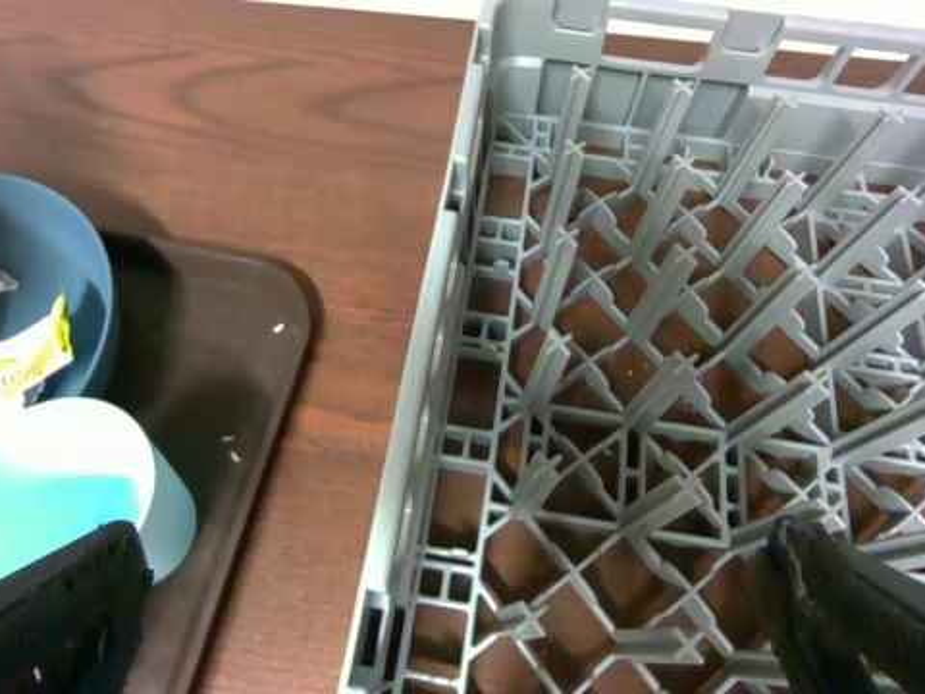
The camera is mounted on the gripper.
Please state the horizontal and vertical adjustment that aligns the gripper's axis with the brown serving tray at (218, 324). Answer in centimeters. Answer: Left 13.0 centimeters, down 6.9 centimeters.
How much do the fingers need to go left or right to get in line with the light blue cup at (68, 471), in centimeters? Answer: Left 16.1 centimeters.
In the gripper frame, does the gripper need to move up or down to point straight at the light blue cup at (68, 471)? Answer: Down.
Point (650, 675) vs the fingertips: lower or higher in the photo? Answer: Lower.
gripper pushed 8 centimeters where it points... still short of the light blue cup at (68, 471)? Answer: Yes.
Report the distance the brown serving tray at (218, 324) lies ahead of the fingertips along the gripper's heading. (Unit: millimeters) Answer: About 260 millimeters.
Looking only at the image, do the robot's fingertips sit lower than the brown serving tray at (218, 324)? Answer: Yes.
